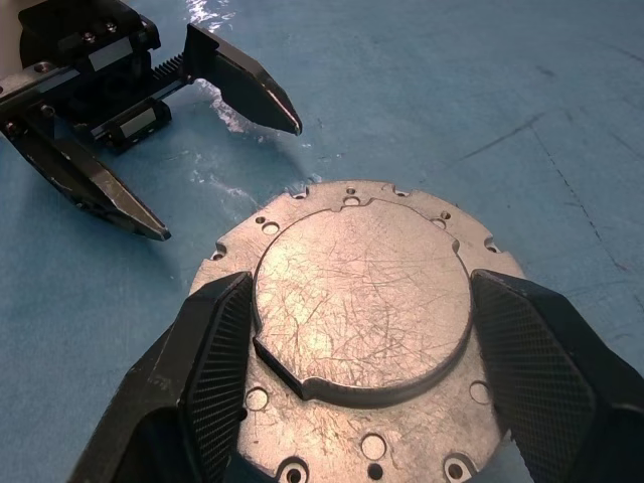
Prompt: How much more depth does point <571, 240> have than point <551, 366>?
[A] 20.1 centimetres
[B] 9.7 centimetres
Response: [B] 9.7 centimetres

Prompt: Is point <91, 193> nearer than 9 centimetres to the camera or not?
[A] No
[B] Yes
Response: [A] No

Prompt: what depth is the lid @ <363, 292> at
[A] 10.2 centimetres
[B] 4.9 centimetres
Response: [A] 10.2 centimetres

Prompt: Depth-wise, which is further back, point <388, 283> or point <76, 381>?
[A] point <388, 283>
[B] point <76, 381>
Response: [B] point <76, 381>

